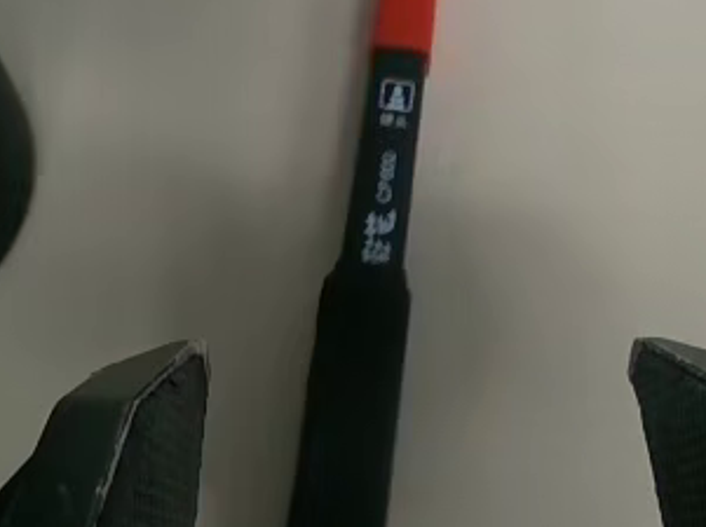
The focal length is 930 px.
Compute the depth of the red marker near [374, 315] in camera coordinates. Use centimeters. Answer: ~14 cm.
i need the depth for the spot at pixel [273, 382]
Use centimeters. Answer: ~14 cm.
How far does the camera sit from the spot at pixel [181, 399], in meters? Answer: ~0.10 m.
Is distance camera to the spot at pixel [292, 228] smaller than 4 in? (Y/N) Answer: N.
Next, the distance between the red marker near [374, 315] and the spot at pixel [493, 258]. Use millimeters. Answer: ~23 mm.
